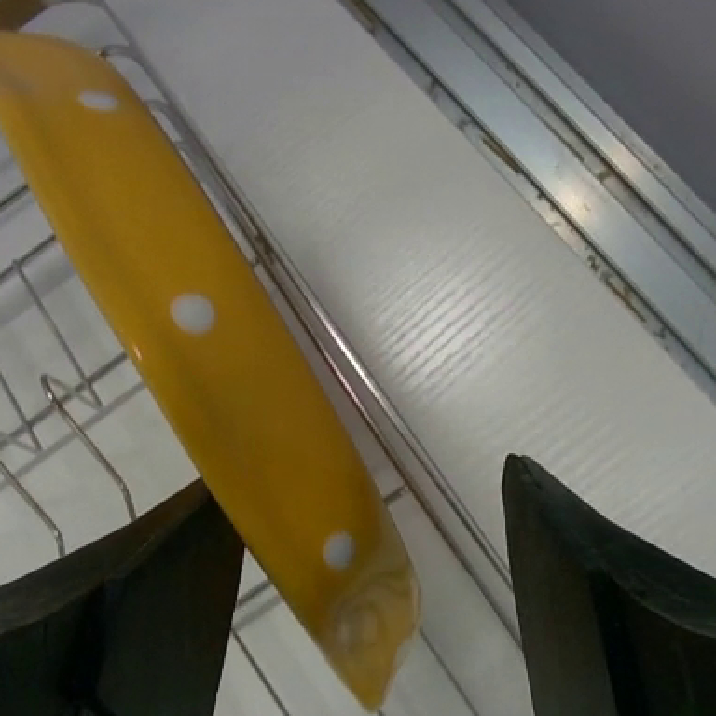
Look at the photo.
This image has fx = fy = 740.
[request] How far does the arm still need to advance before the fingertips are even with the raised strip located at (677, 282) in centimetres? Return JSON.
[reply] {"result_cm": 14.9}
[request] With a tolerance of 3 cm, is the gripper pointed at the orange-yellow dotted plate located at (192, 319)? Return JSON.
[reply] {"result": false}
[request] left or right for the raised strip located at (677, 282)
Return JSON.
[reply] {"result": "right"}
